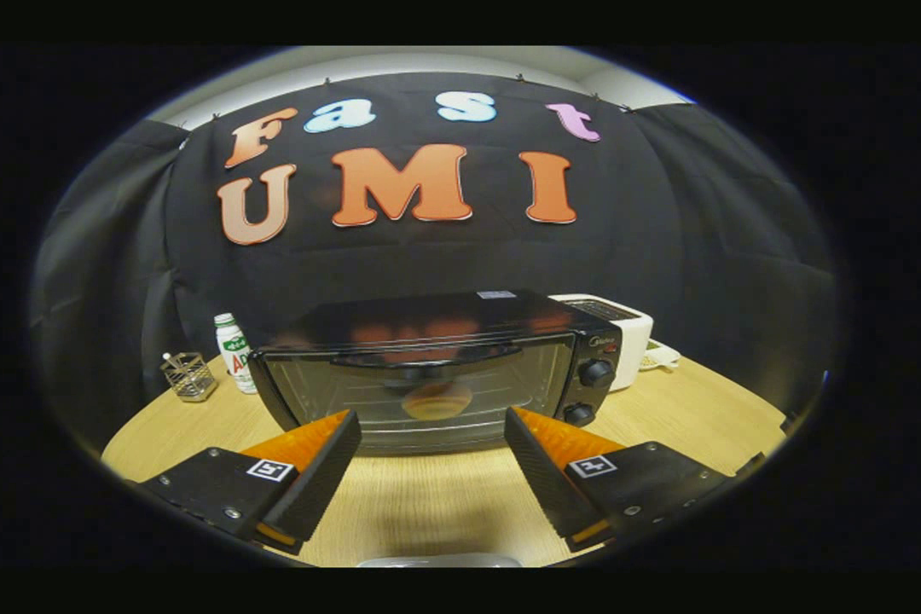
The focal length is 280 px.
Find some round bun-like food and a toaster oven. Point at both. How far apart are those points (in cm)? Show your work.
Round bun-like food: at (435, 402), depth: about 23.6 cm
Toaster oven: at (423, 361), depth: about 19.6 cm
Difference in the image plane: about 5.0 cm
Depth difference = 23.6 - 19.6 = 4.0 cm
Distance = sqrt(difference in the image plane^2 + depth difference^2) = sqrt(5.0^2 + 4.0^2) = 6.4 cm
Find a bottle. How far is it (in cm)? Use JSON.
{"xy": [234, 348], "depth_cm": 38.8}
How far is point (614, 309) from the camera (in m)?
0.404
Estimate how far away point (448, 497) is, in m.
0.216
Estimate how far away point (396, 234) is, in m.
0.710
